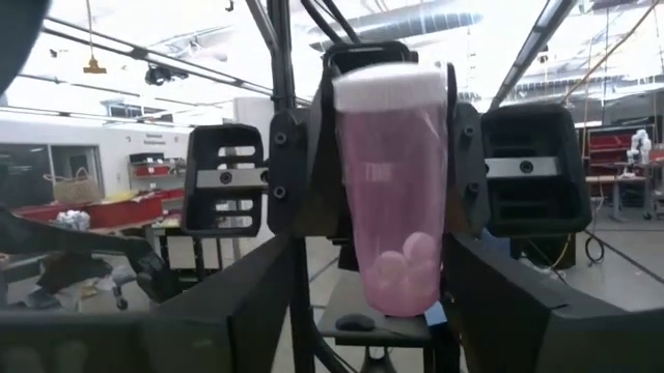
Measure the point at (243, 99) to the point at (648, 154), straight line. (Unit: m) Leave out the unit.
5.96
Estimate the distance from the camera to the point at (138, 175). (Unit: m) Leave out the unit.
4.86
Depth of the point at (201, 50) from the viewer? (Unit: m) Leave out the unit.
4.30
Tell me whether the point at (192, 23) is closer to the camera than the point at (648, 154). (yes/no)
yes
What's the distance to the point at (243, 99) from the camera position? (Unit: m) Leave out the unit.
4.91
